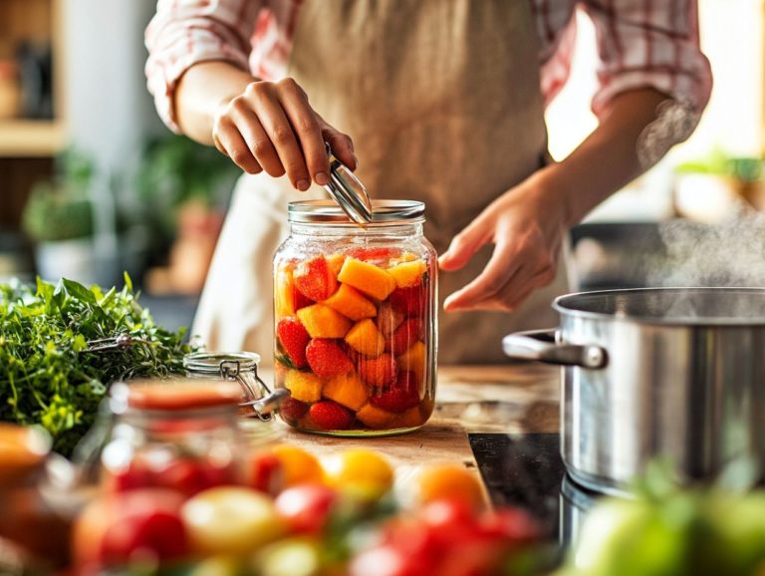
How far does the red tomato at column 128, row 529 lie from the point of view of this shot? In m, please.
0.785m
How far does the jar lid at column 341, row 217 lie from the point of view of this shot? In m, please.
1.161m
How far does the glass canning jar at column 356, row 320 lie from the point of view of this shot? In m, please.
1.133m
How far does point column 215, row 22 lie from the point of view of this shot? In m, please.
1.417m
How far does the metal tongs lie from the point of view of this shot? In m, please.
1.146m
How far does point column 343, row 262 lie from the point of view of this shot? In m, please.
1.134m
